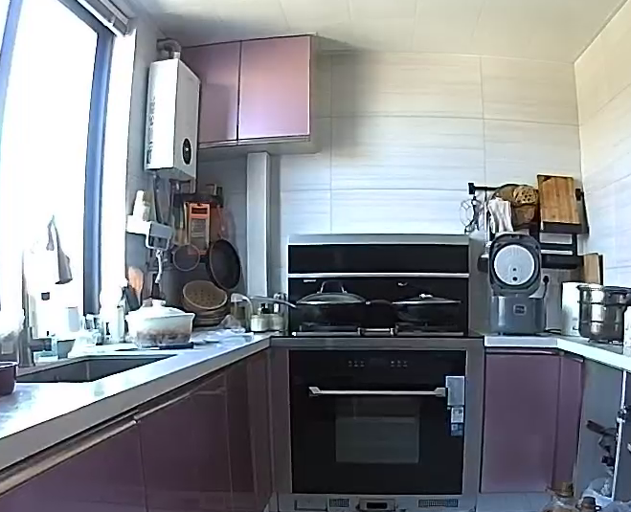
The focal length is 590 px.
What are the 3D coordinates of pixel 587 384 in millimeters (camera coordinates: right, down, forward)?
(1058, 464, 2088)

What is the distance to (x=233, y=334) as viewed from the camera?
2530 mm

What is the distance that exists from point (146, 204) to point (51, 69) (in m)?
0.743

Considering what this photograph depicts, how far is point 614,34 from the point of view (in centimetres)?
238.3

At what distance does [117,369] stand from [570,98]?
2699 mm

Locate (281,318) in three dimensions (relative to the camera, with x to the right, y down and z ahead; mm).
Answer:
(-168, 301, 2871)

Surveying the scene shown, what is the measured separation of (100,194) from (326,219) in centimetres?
119.3

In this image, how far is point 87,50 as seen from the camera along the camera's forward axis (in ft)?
7.790

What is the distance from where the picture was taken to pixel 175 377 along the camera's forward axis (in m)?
1.385

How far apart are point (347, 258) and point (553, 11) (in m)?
1.595

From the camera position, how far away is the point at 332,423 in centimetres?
247.1

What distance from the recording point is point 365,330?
2.598 metres

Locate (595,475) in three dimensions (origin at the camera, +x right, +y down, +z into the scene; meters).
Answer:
(1.003, 0.747, 1.832)

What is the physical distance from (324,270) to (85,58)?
5.077ft

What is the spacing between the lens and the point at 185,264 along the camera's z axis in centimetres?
291.5

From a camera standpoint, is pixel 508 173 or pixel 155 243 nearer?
pixel 155 243

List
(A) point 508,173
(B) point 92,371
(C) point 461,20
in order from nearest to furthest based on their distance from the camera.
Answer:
1. (B) point 92,371
2. (C) point 461,20
3. (A) point 508,173

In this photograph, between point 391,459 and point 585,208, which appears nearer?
point 391,459

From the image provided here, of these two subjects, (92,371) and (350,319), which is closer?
(92,371)

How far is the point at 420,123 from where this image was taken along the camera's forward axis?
3.099 m

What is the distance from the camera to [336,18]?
8.954 feet

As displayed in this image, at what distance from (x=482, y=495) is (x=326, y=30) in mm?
2357

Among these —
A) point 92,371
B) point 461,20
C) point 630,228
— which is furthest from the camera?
point 461,20
